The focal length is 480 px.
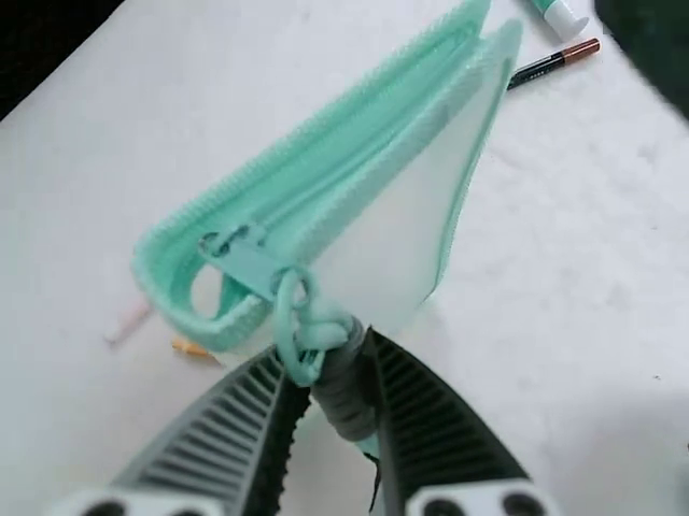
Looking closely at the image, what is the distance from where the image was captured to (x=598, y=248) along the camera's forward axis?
291 mm

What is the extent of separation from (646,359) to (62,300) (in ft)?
1.255

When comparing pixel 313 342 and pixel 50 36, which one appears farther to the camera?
pixel 50 36

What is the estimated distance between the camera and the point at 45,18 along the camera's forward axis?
39.0 centimetres

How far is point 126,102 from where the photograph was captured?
0.370m

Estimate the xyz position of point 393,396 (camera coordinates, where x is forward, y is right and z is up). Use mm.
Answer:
(105, 11, -28)

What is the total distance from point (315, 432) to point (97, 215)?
0.224 metres

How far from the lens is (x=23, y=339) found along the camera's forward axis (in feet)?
1.169

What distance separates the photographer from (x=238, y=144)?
13.67 inches

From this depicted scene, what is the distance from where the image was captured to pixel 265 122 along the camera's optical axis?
0.346m

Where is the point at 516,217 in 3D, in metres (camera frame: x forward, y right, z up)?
(0.306, 0.108, 0.030)

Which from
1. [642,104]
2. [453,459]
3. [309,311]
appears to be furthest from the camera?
[642,104]

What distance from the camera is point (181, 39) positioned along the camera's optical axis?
370 millimetres

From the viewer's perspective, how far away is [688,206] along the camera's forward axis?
285mm

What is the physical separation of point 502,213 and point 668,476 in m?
0.171

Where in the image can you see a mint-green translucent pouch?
(366,204)

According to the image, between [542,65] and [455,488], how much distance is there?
0.298m

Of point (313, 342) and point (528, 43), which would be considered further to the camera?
point (528, 43)
